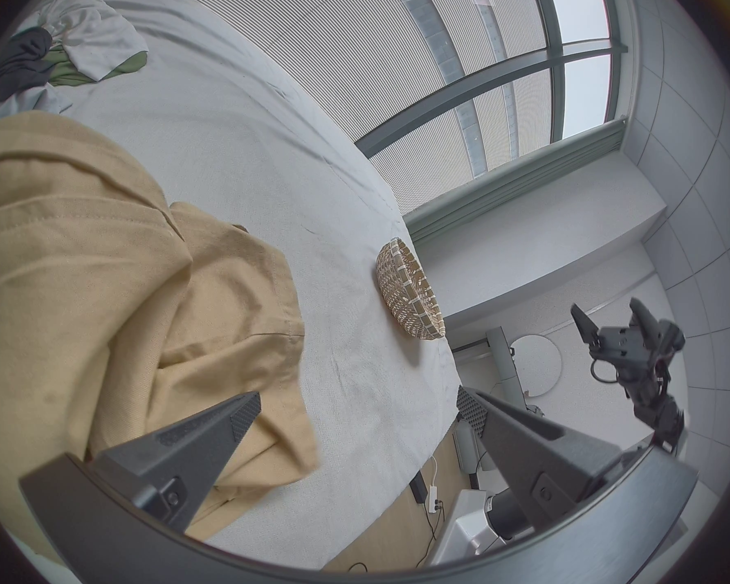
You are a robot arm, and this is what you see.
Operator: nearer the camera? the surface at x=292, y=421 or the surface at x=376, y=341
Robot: Weighing the surface at x=292, y=421 against the surface at x=376, y=341 for camera distance, the nearer is the surface at x=292, y=421.
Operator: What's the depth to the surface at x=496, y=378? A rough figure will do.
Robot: The camera's distance to the surface at x=496, y=378 comes out to 1975 mm.
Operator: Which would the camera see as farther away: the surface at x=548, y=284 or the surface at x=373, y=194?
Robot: Between the surface at x=373, y=194 and the surface at x=548, y=284, the one that lies farther from the camera is the surface at x=548, y=284.
